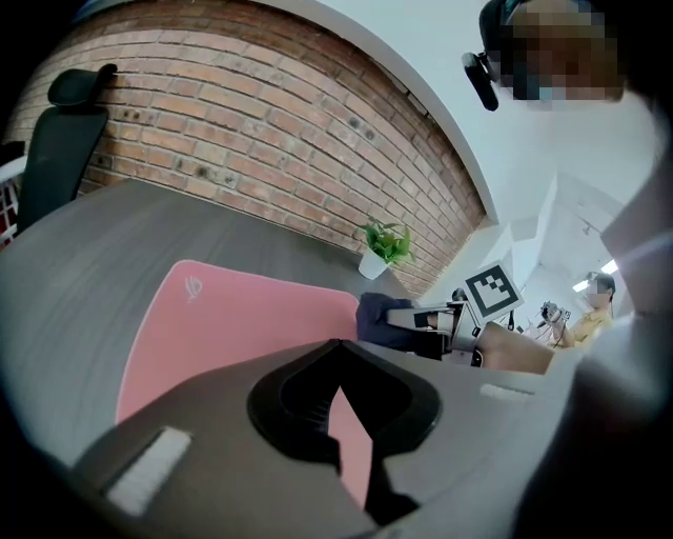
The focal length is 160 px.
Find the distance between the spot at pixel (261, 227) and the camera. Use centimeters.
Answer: 47.0 cm.
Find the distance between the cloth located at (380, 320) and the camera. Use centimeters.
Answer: 25.4 cm.
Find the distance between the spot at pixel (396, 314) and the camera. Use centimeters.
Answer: 23.1 cm.
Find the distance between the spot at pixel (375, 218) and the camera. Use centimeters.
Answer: 67.3 cm.
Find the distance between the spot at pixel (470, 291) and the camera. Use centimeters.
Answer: 15.8 cm.
